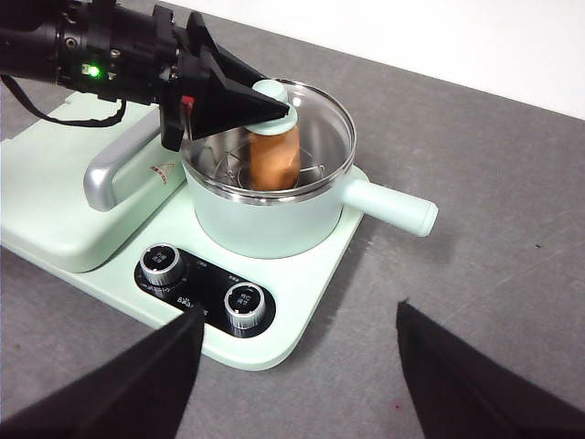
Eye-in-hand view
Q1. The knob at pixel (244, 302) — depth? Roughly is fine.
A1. 34 cm

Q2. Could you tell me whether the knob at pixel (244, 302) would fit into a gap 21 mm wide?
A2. Nope

